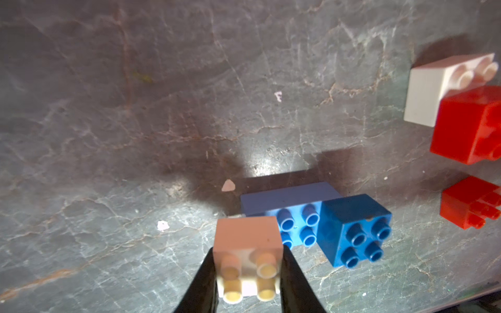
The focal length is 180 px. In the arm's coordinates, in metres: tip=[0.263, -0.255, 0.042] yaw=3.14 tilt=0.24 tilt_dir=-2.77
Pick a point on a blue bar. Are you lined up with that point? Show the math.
Blue bar: pixel (295, 217)
Where the gripper would land: (249, 255)
Error right in the image ≈ 0.032 m
Error up in the image ≈ 0.009 m
Image right, in the arm's axes = (cos(yaw), sin(yaw)) = (cos(3.14), sin(3.14)) = (-1.000, 0.002)
Image up, in the arm's axes = (-sin(yaw), cos(yaw)) = (-0.002, -1.000)
Move = error right × image right + error up × image up = 0.032 × (-1.000, 0.002) + 0.009 × (-0.002, -1.000) = (-0.032, -0.009) m
Target = tip + move = (0.263, -0.255) + (-0.032, -0.009) = (0.231, -0.264) m
Distance to move = √((-0.032)² + (-0.009)²) = 0.033 m
Lined up (within 0.02 m)? 0.033 ≥ 0.02, so no
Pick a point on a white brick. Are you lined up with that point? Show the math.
White brick: pixel (246, 240)
Where the gripper would land: (249, 255)
Error right in the image ≈ -0.002 m
Error up in the image ≈ 0.016 m
Image right, in the arm's axes = (cos(yaw), sin(yaw)) = (cos(3.14), sin(3.14)) = (-1.000, 0.002)
Image up, in the arm's axes = (-sin(yaw), cos(yaw)) = (-0.002, -1.000)
Move = error right × image right + error up × image up = -0.002 × (-1.000, 0.002) + 0.016 × (-0.002, -1.000) = (0.002, -0.016) m
Target = tip + move = (0.263, -0.255) + (0.002, -0.016) = (0.265, -0.271) m
Distance to move = √(0.002² + (-0.016)²) = 0.016 m
Lined up (within 0.02 m)? 0.016 < 0.02, so yes
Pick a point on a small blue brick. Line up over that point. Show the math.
Small blue brick: pixel (354, 229)
Where the gripper would land: (249, 255)
Error right in the image ≈ 0.056 m
Error up in the image ≈ 0.013 m
Image right, in the arm's axes = (cos(yaw), sin(yaw)) = (cos(3.14), sin(3.14)) = (-1.000, 0.002)
Image up, in the arm's axes = (-sin(yaw), cos(yaw)) = (-0.002, -1.000)
Move = error right × image right + error up × image up = 0.056 × (-1.000, 0.002) + 0.013 × (-0.002, -1.000) = (-0.056, -0.013) m
Target = tip + move = (0.263, -0.255) + (-0.056, -0.013) = (0.207, -0.268) m
Distance to move = √((-0.056)² + (-0.013)²) = 0.057 m
Already lined up (within 0.02 m)? 0.057 ≥ 0.02, so no
